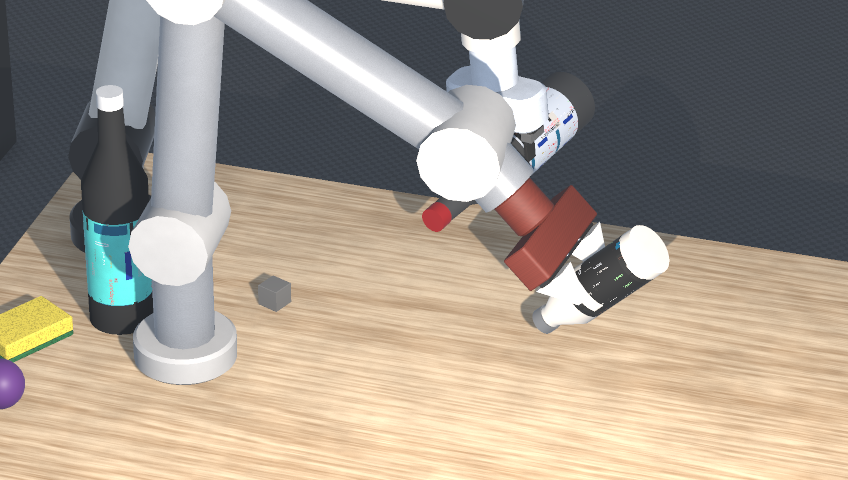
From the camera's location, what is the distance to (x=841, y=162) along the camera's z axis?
522.4cm

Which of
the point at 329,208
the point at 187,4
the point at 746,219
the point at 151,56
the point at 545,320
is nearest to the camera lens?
the point at 187,4

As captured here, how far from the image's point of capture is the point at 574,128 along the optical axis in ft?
10.177

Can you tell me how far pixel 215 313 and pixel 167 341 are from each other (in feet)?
0.279

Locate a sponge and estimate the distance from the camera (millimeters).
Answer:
[32,328], 2937 millimeters

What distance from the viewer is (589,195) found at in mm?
5098

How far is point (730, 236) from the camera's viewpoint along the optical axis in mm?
4974

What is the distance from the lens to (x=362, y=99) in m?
2.696

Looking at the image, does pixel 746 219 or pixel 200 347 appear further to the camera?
pixel 746 219

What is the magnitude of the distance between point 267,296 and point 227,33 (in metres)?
2.715

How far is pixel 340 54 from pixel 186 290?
352mm

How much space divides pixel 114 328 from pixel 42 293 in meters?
0.128

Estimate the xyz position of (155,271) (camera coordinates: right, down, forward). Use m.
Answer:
(-0.296, 0.035, 2.823)

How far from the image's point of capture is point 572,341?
2977mm

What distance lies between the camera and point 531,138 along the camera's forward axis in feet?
9.803

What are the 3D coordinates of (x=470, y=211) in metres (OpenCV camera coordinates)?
(0.059, -0.036, 3.221)

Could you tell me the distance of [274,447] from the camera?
2794mm

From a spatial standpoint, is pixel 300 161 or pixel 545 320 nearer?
pixel 545 320
